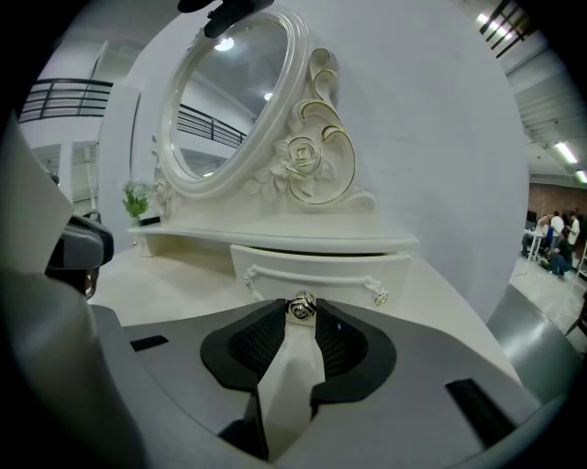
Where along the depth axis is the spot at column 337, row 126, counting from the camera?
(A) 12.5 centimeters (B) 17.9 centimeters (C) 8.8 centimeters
B
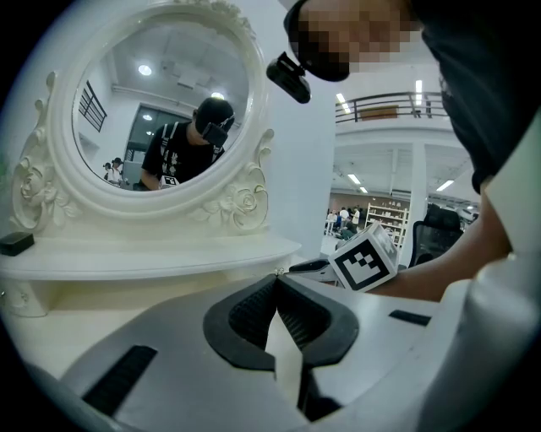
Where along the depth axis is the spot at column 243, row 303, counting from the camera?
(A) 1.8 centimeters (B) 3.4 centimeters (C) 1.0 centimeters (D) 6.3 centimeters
D
